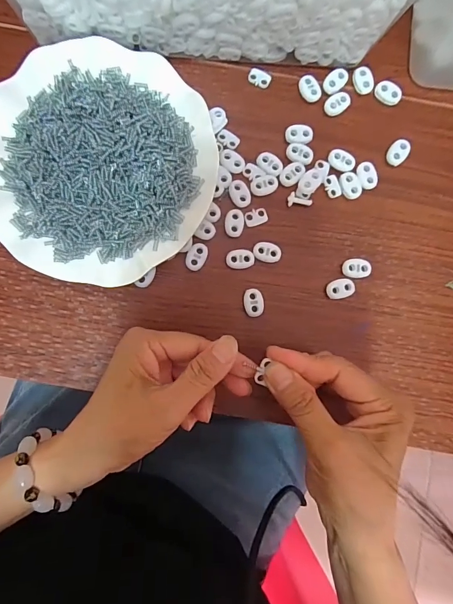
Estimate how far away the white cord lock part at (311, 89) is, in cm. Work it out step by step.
Edges: (309, 74), (309, 103)
Real span ≈ 2.4 cm
Span in pixels = 103 - 74 = 29 px
Focal length ≈ 370 px
Distance = focal length · real span / span in pixels = 370 · 2.4 / 29 = 30.6 cm
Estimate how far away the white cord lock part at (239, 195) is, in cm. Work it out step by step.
Edges: (239, 180), (239, 208)
Real span ≈ 2.3 cm
Span in pixels = 208 - 180 = 28 px
Distance = focal length · real span / span in pixels = 370 · 2.3 / 28 = 30.4 cm
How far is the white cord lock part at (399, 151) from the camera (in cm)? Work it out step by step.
Edges: (398, 139), (398, 166)
Real span ≈ 2.3 cm
Span in pixels = 166 - 139 = 27 px
Distance = focal length · real span / span in pixels = 370 · 2.3 / 27 = 31.5 cm
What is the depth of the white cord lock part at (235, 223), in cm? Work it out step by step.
Edges: (234, 209), (234, 237)
Real span ≈ 2.4 cm
Span in pixels = 237 - 209 = 28 px
Distance = focal length · real span / span in pixels = 370 · 2.4 / 28 = 31.7 cm
